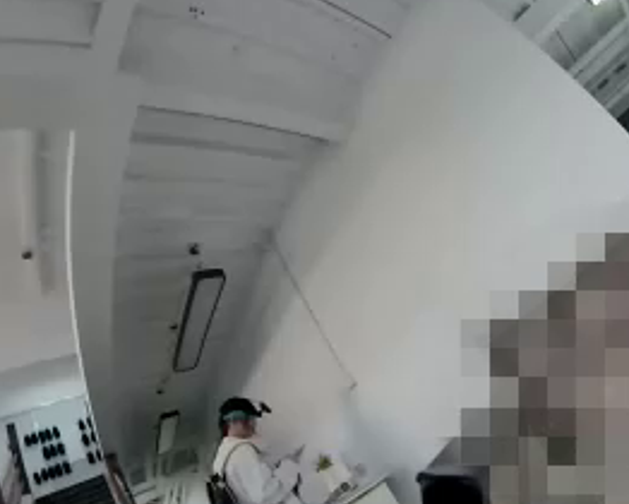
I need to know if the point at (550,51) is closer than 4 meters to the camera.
yes
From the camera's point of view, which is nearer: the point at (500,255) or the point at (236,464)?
point at (500,255)
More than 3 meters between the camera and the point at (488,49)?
no
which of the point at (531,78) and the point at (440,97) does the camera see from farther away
point at (440,97)
